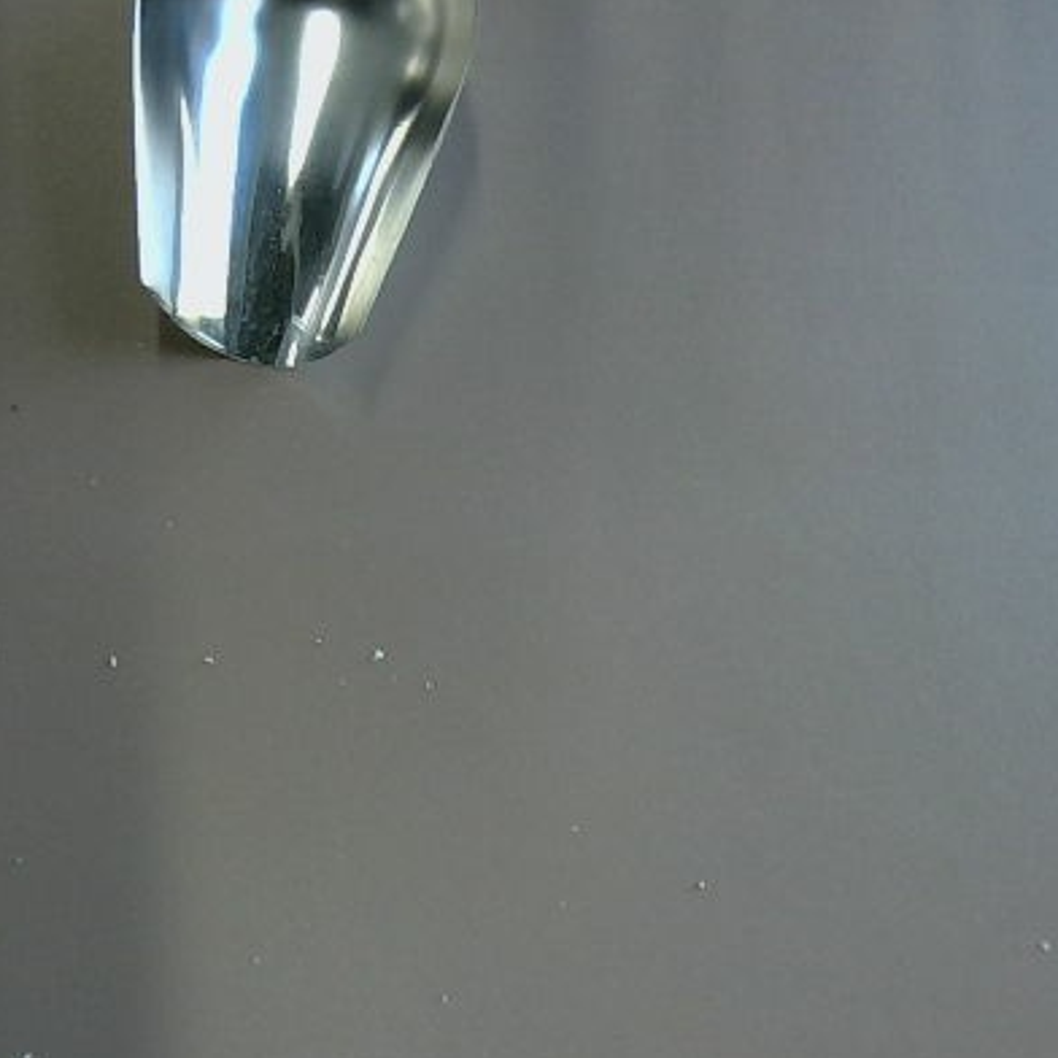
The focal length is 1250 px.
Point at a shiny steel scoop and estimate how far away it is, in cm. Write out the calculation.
Position in the image: (300, 31)
Edge pixels: (136, 137), (441, 137)
Span in the image = 441 − 136 = 305 px
True span ≈ 8.7 cm
Depth = focal length × true span / span in the image = 1250 × 8.7 / 305 = 35.7 cm
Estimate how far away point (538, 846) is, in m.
0.38
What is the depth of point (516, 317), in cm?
38.6
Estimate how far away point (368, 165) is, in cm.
36.3
